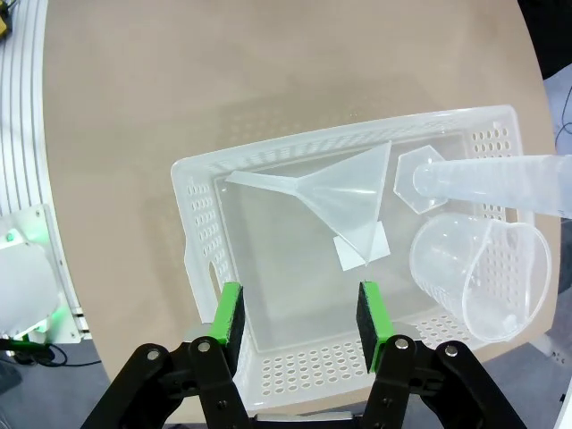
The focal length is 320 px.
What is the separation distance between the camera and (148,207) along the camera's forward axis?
0.960ft

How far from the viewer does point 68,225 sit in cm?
29.1

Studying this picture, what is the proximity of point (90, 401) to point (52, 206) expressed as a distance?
4.811ft

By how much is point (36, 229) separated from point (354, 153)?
48.7 cm

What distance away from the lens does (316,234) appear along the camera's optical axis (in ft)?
0.985

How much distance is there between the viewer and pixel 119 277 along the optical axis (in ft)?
0.984

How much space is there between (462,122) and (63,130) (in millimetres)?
397

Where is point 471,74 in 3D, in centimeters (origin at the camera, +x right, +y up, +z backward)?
(19.8, 15.7, -28.4)

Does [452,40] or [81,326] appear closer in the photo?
[452,40]

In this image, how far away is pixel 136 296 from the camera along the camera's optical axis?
0.994ft

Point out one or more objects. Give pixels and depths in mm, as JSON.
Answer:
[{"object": "basket", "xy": [193, 223], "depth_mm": 227}]

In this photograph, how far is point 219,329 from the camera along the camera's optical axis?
109 mm

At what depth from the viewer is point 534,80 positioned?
0.286 m

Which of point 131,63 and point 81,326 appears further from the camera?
point 81,326

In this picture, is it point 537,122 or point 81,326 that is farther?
point 81,326

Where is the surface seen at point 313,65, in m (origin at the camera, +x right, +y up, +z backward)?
(0.024, 0.146, -0.280)

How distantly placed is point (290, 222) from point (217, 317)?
18.7 cm

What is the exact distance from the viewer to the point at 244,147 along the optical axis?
218 millimetres
